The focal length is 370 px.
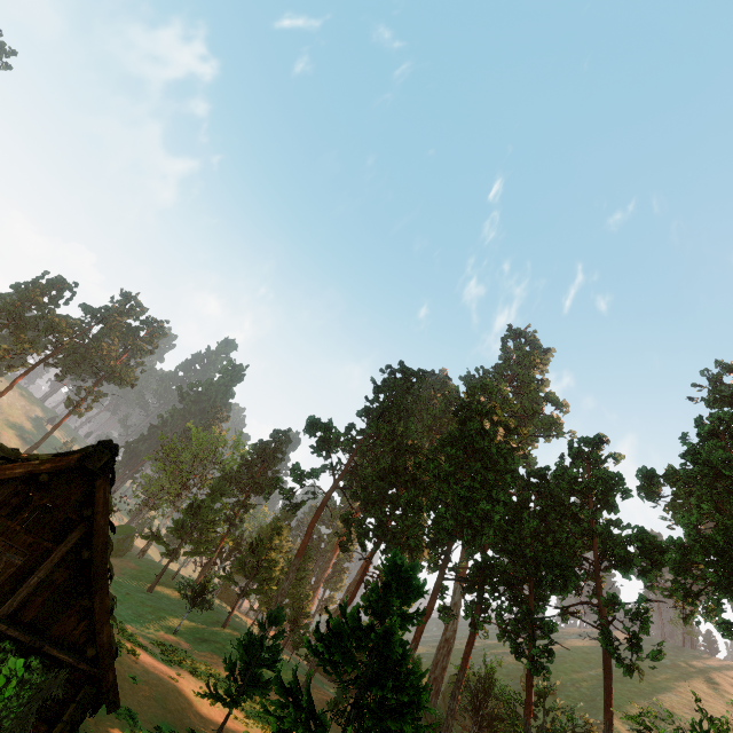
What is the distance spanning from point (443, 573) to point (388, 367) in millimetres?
26135

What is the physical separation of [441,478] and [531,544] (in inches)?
349

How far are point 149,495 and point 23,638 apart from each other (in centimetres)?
6585

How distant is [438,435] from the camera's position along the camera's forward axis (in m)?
64.4

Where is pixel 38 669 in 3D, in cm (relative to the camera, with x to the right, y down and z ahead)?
(-792, 731, 884)

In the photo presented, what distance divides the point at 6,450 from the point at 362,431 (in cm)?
3413

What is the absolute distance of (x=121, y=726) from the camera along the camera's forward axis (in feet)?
49.5

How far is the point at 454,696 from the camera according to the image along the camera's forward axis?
27.1 meters

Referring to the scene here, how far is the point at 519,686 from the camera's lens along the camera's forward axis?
51.2 meters

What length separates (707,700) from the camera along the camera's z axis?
49219 mm

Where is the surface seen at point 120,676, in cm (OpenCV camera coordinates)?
(-1246, 1572, 1859)

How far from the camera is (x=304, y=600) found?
46.8 m

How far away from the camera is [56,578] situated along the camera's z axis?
9.70m

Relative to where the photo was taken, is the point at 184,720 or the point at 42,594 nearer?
the point at 42,594

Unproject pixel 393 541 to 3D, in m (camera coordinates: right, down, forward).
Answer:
(2.39, 15.52, 32.56)

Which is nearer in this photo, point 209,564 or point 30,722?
point 30,722

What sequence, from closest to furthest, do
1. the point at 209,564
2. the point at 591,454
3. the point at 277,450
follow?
the point at 591,454
the point at 209,564
the point at 277,450

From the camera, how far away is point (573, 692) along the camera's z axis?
49625 millimetres

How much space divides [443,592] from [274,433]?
36.2 m

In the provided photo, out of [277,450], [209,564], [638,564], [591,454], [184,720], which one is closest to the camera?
[184,720]

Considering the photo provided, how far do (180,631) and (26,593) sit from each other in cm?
3153

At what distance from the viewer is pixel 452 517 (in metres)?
30.7

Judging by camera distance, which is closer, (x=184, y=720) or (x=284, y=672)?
(x=184, y=720)
